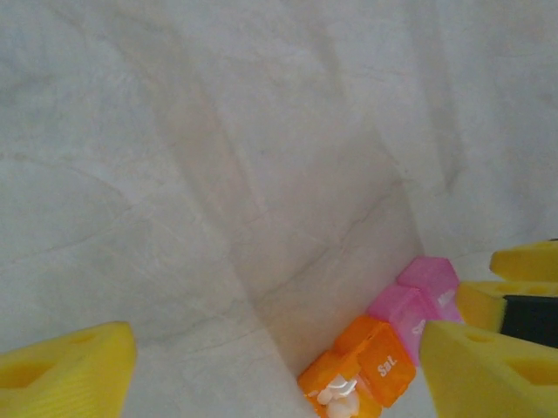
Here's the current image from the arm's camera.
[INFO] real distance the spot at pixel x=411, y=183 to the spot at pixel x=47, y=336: 21.4 centimeters
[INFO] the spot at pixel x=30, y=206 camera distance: 13.6 centimeters
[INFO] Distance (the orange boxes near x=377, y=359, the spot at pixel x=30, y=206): 17.5 centimeters
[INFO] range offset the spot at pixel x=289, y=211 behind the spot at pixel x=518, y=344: 10.9 centimeters
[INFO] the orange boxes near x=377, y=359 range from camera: 17.6 centimeters
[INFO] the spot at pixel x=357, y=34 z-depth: 21.1 centimeters
